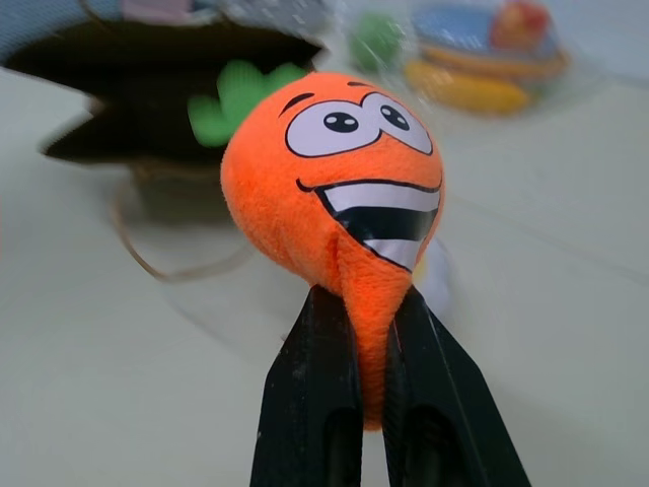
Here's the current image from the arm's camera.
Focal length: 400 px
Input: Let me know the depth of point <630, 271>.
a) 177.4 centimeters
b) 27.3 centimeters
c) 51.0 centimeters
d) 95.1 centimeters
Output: b
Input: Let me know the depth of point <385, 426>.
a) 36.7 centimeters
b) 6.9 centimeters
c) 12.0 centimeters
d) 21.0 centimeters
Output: b
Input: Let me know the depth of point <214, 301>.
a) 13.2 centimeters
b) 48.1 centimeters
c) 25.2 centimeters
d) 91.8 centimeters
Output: c
